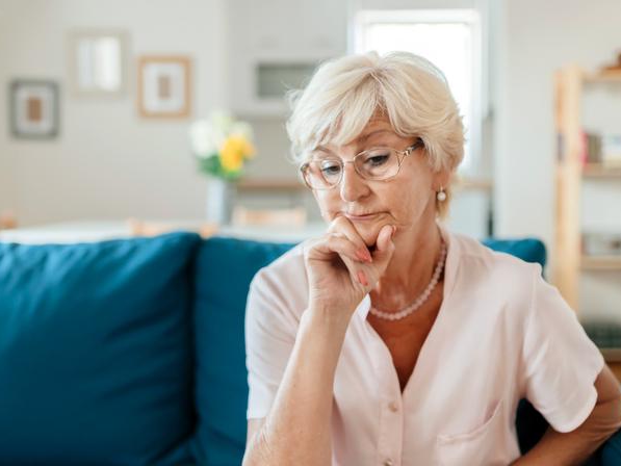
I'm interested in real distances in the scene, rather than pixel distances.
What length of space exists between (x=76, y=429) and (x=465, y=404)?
77 centimetres

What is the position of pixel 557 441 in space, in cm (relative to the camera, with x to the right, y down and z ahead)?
(40, 34, 137)

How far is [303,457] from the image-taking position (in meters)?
1.24

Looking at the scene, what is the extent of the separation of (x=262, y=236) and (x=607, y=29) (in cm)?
294

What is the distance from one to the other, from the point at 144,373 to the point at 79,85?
4.23 meters

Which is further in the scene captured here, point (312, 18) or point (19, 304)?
point (312, 18)

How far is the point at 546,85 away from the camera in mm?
5193

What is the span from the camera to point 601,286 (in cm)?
519

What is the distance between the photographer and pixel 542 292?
53.5 inches

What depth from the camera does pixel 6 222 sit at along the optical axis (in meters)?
3.92

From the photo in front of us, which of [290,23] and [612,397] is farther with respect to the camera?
[290,23]

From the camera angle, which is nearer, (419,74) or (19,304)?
(419,74)

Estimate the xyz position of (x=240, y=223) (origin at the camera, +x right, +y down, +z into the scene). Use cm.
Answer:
(-36, -5, 423)

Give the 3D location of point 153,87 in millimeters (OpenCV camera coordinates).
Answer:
(-1048, -969, 5495)

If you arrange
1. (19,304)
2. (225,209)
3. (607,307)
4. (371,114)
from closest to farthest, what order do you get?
(371,114) → (19,304) → (225,209) → (607,307)

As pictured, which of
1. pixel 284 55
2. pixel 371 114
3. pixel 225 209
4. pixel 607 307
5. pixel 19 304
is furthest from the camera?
pixel 284 55

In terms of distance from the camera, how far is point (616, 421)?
1364 millimetres

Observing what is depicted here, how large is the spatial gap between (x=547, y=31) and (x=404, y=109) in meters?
4.27

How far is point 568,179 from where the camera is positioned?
16.2 ft

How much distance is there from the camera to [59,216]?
5.59m

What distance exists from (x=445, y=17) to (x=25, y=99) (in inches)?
129

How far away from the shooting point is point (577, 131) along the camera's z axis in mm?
4840

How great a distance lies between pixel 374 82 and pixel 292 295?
1.25 feet
